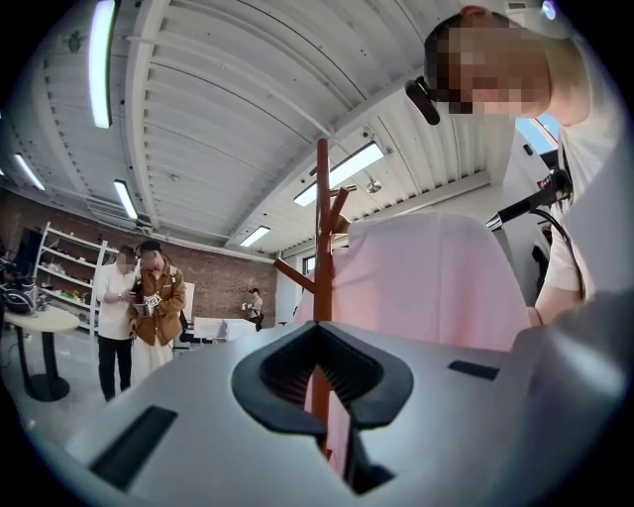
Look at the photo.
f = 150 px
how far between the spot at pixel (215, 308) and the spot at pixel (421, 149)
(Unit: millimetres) 5827 mm
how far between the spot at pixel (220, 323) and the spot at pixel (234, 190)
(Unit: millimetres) 2005 mm
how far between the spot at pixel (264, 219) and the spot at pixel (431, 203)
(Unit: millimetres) 3313 mm
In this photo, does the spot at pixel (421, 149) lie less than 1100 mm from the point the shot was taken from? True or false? False
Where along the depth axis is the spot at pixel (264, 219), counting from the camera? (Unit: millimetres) 3143 mm
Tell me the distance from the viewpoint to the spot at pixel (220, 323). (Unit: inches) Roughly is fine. 64 in
